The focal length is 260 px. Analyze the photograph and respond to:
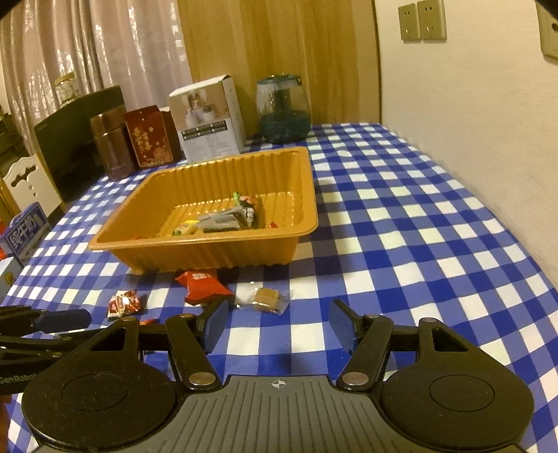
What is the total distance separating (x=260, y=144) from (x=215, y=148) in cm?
11.4

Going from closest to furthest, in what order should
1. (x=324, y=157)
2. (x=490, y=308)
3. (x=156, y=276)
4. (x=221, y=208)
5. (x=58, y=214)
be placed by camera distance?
(x=490, y=308)
(x=156, y=276)
(x=221, y=208)
(x=324, y=157)
(x=58, y=214)

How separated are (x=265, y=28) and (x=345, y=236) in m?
0.572

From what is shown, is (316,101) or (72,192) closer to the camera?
(316,101)

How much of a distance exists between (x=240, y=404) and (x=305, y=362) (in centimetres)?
15.6

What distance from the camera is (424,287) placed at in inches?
8.89

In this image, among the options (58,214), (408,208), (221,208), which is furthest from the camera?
(58,214)

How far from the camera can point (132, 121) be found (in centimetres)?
53.0

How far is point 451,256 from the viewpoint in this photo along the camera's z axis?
248mm

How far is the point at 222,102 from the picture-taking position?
1.625 ft

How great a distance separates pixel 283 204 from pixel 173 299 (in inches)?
8.05

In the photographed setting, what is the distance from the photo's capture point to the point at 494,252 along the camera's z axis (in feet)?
0.776

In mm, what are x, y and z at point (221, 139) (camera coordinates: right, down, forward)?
(-128, -229, 551)

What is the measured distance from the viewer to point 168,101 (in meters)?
0.486

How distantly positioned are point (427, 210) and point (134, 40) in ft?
5.614

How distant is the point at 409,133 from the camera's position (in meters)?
0.517

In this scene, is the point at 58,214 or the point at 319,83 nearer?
the point at 319,83

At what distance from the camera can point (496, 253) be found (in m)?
0.234

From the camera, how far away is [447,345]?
0.069 metres

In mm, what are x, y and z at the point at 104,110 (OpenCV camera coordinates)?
(-659, -493, 734)

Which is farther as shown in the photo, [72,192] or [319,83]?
[72,192]

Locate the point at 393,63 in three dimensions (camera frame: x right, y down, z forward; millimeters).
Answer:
(283, -438, 490)

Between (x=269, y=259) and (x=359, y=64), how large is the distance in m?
0.612
